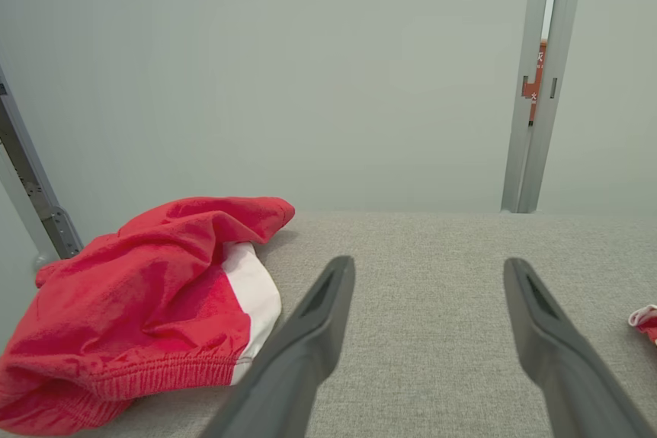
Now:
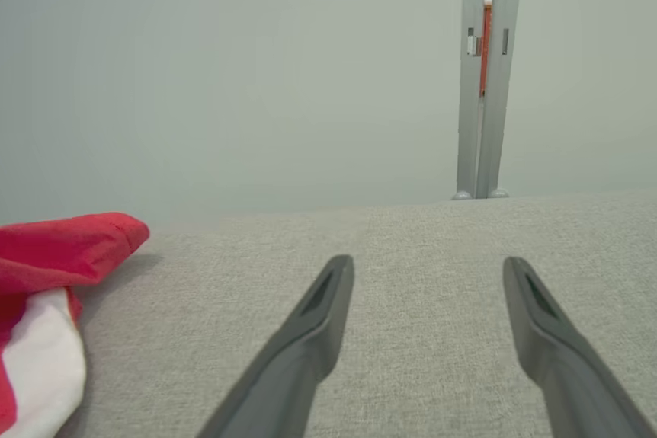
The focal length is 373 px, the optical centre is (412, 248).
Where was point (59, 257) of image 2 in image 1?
[250, 222]
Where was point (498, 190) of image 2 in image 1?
[536, 210]
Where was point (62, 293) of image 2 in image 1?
[251, 246]
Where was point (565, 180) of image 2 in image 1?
[598, 206]
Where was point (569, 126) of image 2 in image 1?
[604, 161]
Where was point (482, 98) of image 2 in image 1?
[530, 128]
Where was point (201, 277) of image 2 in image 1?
[332, 247]
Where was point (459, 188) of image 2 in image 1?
[503, 206]
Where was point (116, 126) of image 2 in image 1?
[230, 134]
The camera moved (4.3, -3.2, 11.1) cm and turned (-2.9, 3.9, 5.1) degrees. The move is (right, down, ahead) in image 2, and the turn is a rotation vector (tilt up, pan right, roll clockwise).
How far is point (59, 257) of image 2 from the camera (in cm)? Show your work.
In image 1: (250, 222)
Lens distortion: too large to triangulate
Depth by eye ≈ 22.3 cm
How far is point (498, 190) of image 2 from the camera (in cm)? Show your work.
In image 1: (536, 210)
Lens distortion: small
With the camera's turn undone = (536, 210) rotated by (2.9, -3.9, -5.1) degrees = (505, 182)
Parallax in y = 182 − 190 = -8 px, too small to triangulate
Depth by eye ≈ 68.5 cm
